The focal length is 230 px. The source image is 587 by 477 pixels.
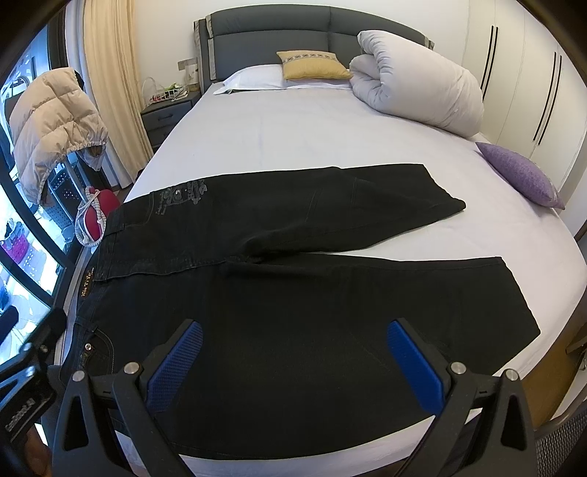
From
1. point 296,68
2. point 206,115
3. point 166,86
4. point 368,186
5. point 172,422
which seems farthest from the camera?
point 166,86

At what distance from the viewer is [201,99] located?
3.234ft

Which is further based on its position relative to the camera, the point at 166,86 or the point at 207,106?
the point at 166,86

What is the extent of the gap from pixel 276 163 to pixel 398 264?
0.344 metres

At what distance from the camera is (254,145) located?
0.548 m

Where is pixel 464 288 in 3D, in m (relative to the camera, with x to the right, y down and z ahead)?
(0.279, 0.058, 0.286)

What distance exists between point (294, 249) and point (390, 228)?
17.7 cm

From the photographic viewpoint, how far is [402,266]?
0.311 meters

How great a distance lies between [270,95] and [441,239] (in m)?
1.052

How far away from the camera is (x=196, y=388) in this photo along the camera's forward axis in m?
0.197

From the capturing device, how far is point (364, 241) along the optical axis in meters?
0.340

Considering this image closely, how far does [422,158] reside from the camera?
0.549 m

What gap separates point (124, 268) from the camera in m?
0.282

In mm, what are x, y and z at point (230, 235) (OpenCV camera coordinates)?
(-94, -28, 331)

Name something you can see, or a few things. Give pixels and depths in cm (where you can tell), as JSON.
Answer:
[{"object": "pants", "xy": [293, 293], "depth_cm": 27.8}, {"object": "white pillow", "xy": [256, 79], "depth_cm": 104.8}, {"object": "beige puffer jacket", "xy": [55, 121]}, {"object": "rolled white duvet", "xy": [418, 91], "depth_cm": 62.6}, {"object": "bed", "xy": [293, 124], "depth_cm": 65.3}, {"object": "nightstand", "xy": [165, 117], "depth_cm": 124.2}]

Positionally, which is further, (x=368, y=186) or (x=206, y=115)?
(x=206, y=115)

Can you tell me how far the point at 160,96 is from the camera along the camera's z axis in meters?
1.224

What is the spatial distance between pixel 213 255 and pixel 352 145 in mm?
488
